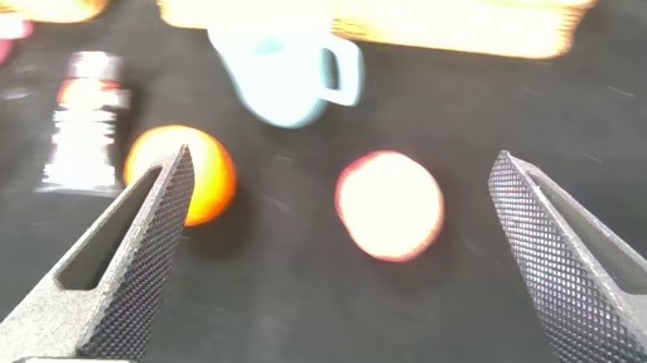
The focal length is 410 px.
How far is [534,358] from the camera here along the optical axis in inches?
10.87

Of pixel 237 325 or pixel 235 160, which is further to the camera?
pixel 235 160

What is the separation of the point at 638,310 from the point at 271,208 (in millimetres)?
283

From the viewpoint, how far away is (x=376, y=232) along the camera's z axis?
0.280 m

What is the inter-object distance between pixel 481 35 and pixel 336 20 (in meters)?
0.132

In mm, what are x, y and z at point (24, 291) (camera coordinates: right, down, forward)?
(-246, 91, 327)

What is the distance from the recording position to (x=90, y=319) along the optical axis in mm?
73

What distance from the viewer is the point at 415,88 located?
1.228ft

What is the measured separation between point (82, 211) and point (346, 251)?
23.5cm

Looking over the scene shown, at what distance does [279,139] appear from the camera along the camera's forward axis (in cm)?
36.6

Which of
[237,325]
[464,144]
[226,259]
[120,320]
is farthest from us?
[464,144]

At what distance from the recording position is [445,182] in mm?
334

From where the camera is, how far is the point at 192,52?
42.0cm

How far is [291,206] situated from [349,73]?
0.115 metres

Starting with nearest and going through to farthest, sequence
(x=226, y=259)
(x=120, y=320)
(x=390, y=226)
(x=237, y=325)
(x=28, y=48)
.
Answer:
1. (x=120, y=320)
2. (x=390, y=226)
3. (x=237, y=325)
4. (x=226, y=259)
5. (x=28, y=48)

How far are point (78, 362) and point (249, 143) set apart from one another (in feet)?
1.023

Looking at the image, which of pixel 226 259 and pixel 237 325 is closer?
pixel 237 325

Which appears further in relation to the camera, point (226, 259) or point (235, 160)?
point (235, 160)

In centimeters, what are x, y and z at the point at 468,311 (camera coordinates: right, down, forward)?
(10.3, 9.2, 29.2)

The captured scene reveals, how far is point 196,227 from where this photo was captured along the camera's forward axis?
0.339m

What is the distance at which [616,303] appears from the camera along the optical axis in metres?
0.077

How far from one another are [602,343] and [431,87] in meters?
0.319

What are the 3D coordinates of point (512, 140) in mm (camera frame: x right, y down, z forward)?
(157, -34, 343)
